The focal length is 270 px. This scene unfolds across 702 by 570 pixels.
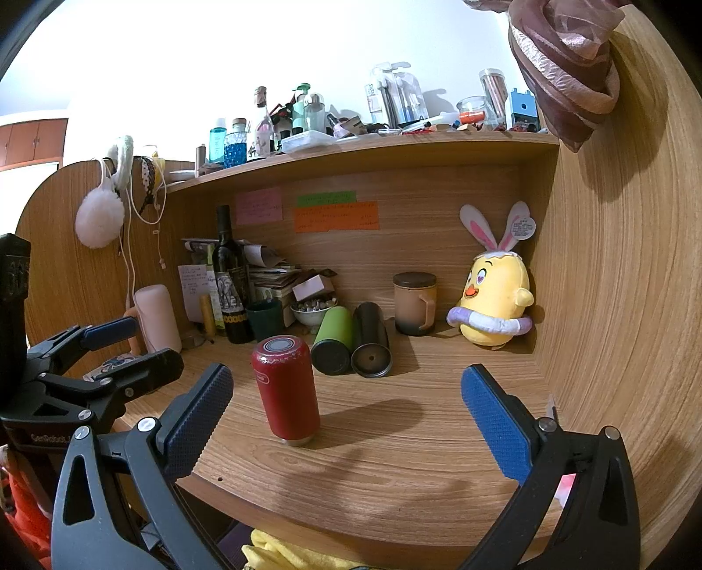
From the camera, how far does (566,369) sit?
0.863ft

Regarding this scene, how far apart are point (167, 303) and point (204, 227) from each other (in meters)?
0.277

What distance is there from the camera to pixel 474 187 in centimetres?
49.3

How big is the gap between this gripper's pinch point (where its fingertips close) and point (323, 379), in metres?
0.310

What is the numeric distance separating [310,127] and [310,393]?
464 mm

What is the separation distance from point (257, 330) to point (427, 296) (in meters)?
0.335

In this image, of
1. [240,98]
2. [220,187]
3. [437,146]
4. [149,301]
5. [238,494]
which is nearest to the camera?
[238,494]

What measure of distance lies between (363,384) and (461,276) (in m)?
0.329

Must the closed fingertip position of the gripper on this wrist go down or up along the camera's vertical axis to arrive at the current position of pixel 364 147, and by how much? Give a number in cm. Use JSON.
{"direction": "up", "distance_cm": 23.7}

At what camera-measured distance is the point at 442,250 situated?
55.8 centimetres

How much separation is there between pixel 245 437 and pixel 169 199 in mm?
556

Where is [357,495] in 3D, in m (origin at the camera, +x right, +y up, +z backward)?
(0.011, -0.198, -0.209)

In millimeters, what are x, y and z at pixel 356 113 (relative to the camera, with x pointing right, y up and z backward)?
(23, 416, -535)

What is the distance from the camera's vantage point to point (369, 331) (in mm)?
445

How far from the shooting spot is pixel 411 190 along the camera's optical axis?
53.9cm

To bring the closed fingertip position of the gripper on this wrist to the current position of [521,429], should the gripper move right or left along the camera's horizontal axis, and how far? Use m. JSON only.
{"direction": "right", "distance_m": 0.053}

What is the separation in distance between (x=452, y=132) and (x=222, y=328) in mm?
605

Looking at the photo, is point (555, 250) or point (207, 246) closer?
point (555, 250)

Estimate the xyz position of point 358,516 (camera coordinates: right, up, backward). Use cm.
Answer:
(1.1, -20.5, -18.4)

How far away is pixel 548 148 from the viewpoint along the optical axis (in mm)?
274

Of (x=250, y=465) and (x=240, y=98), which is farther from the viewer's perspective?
(x=240, y=98)

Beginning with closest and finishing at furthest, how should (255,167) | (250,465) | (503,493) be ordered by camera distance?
(503,493), (250,465), (255,167)

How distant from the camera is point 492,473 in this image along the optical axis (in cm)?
20.5

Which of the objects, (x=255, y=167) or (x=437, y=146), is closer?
(x=437, y=146)

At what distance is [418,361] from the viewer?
44.7cm

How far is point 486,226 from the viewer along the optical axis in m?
0.477

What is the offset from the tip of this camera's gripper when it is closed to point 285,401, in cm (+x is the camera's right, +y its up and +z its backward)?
(-6.2, -7.3, -12.1)
